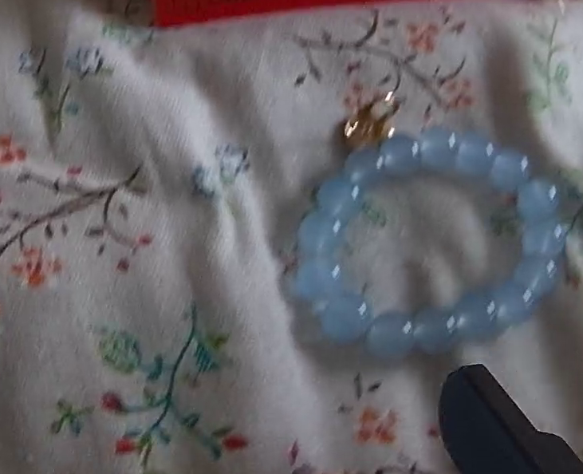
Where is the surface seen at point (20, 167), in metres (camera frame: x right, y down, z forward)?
(-0.069, -0.017, 0.141)

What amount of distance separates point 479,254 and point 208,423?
0.082m

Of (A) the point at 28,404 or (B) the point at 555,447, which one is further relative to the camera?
(A) the point at 28,404

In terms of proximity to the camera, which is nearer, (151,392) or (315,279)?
(151,392)

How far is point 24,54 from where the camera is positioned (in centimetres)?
15.0

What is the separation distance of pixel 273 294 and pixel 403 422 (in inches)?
1.75

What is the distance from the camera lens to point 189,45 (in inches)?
6.39

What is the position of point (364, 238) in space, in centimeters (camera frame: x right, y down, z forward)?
(1.9, 0.1, 15.4)

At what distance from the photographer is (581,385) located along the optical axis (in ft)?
0.462

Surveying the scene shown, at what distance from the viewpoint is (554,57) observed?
178 millimetres

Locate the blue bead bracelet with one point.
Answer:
(427, 244)

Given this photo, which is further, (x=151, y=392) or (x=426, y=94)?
(x=426, y=94)

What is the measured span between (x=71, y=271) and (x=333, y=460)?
0.075 m

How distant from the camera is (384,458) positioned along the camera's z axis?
0.132 metres

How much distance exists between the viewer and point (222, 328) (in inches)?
5.40

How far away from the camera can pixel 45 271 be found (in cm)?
13.2

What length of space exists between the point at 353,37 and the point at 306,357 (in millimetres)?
92

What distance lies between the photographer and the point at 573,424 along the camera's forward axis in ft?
0.447
